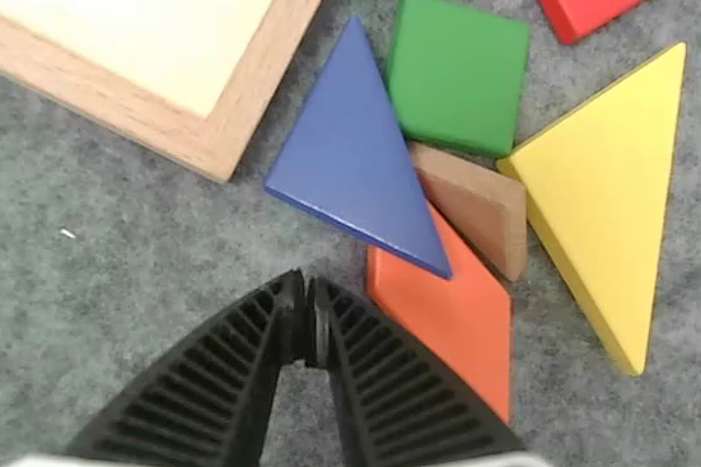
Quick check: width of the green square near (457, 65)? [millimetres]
About 36 mm
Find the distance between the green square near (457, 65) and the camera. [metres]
About 0.147 m
